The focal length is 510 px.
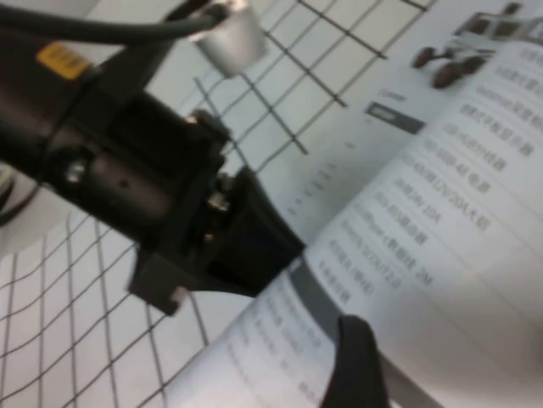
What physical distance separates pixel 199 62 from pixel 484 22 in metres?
0.323

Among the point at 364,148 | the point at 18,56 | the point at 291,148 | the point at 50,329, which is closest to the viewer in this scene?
the point at 18,56

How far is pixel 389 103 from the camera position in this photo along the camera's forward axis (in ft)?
1.021

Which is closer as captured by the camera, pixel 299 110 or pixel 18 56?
pixel 18 56

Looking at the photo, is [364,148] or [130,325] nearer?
[364,148]

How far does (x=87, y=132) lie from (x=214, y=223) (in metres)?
0.064

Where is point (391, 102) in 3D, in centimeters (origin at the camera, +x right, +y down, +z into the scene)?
(7.3, -6.8, 31.1)

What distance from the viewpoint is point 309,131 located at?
36.5cm

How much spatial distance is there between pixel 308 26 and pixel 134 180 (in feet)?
0.960

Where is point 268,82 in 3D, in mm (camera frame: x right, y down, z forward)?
(-1, -112, 435)

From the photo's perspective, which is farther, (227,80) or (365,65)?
(227,80)

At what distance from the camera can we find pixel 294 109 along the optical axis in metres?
0.390

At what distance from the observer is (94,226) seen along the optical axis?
504 mm

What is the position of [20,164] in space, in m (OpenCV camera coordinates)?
(-0.096, -0.020, 0.200)

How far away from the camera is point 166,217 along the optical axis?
0.681 feet

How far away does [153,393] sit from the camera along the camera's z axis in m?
0.328

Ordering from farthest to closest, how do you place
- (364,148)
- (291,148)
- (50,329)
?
(50,329)
(291,148)
(364,148)

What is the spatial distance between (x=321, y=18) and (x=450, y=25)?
14.1 cm

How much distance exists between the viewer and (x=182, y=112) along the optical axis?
0.511 metres

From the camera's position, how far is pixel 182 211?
208 millimetres

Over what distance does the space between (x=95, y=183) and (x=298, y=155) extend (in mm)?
185

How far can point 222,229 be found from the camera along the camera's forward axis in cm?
22.4

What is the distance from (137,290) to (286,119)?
0.701 feet
